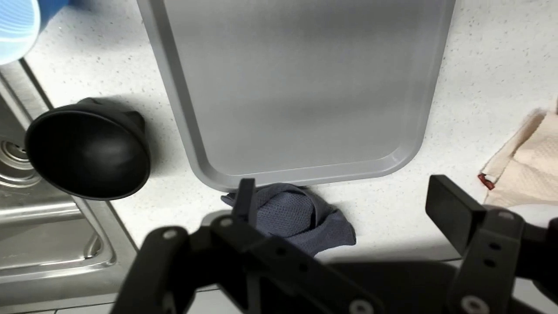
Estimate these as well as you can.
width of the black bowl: 12 cm.
